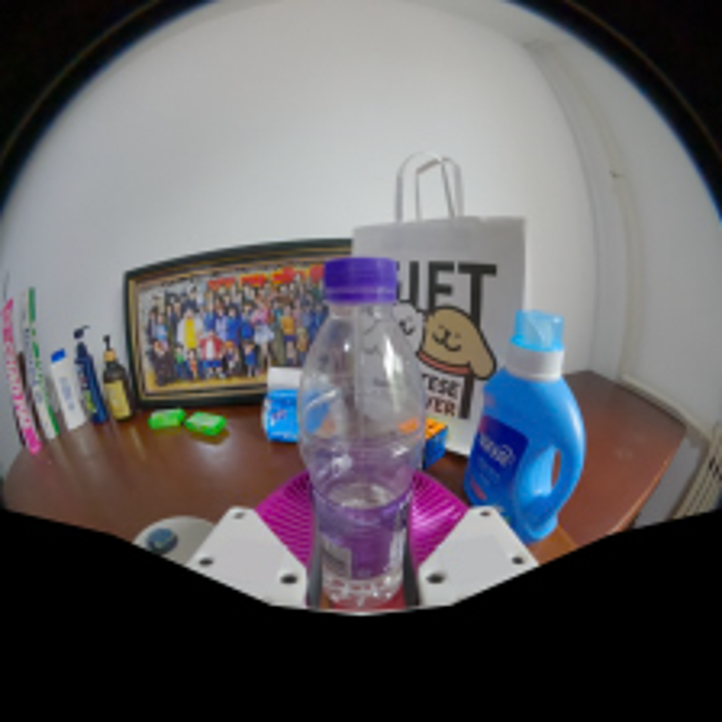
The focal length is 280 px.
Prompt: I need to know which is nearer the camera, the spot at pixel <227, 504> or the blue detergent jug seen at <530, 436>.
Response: blue detergent jug seen at <530, 436>

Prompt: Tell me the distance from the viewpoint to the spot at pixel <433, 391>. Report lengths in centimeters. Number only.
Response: 41.3

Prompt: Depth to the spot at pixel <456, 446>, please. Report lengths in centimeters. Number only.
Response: 39.5

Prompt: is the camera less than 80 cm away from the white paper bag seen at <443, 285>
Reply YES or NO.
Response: YES.

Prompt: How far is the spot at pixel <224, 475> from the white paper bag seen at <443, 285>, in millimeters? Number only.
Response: 420

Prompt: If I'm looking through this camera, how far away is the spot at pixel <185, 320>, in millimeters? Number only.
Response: 540

